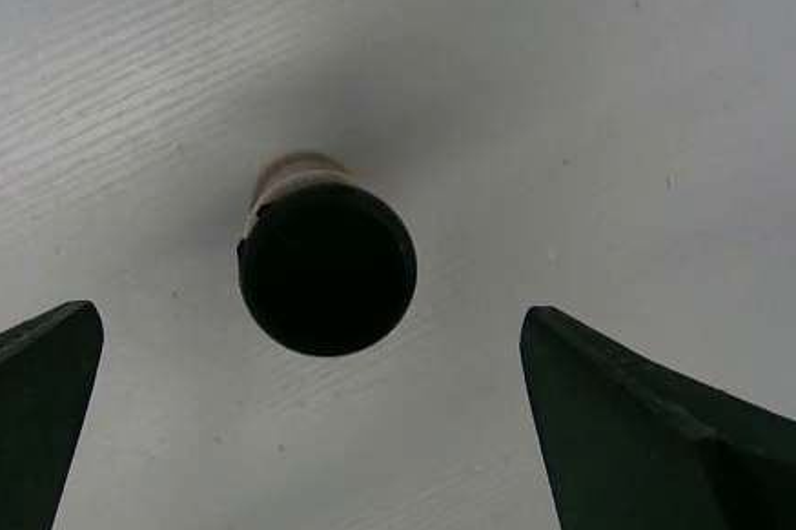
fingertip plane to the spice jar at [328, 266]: 1.4 centimeters
